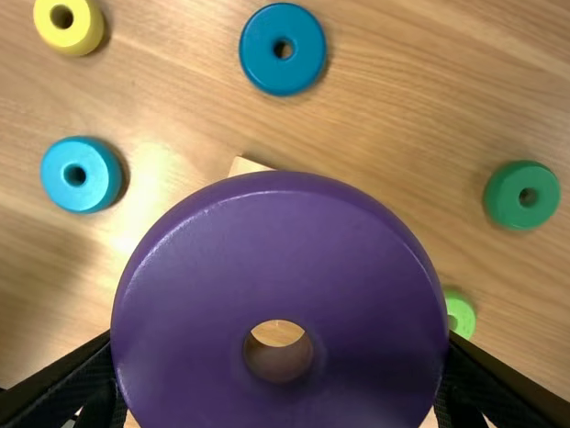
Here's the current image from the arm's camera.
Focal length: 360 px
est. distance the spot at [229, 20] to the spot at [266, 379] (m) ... 0.281
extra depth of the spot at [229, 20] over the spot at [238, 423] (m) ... 0.205
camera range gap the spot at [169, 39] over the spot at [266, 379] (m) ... 0.204
